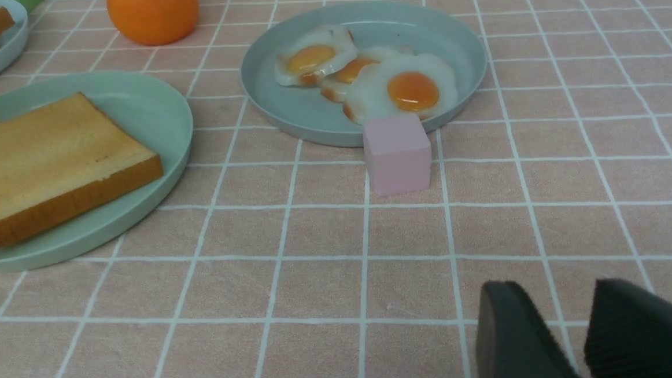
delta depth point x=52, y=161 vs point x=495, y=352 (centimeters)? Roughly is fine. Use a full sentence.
The distance from the camera to point x=52, y=161 minus the distance to point x=495, y=352 comes out to 25 centimetres.

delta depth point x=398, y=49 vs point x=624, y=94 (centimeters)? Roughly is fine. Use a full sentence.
The distance from the camera to point x=398, y=49 minus the distance to point x=624, y=94 comes out to 6 centimetres.

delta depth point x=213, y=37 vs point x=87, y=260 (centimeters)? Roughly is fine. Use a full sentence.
The distance from the camera to point x=213, y=37 minus the distance to point x=87, y=260 comes out to 18 centimetres.

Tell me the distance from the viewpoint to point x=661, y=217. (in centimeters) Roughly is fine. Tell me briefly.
The camera's distance to point x=661, y=217 comes out to 29 centimetres.

